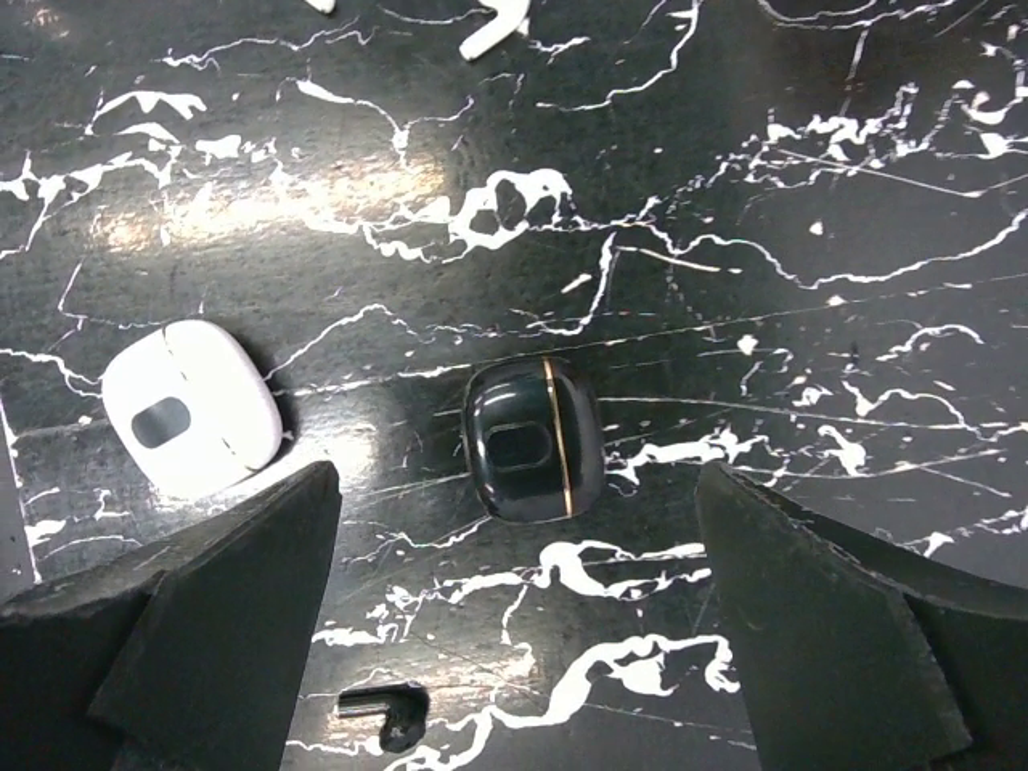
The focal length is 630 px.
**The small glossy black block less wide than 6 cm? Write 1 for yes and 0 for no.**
1

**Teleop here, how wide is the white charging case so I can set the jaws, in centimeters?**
4.4 cm.

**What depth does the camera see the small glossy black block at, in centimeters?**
19.7 cm.

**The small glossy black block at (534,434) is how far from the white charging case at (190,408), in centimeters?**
10.5 cm.

